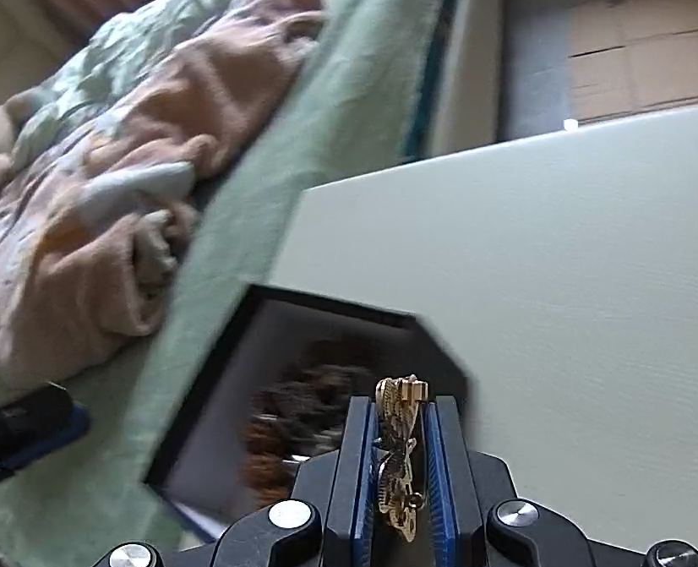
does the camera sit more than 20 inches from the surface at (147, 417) no
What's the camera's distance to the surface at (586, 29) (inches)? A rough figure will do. about 41 inches
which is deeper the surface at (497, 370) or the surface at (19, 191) the surface at (19, 191)
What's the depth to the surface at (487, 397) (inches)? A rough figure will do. about 9 inches
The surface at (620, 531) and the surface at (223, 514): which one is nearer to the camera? the surface at (620, 531)
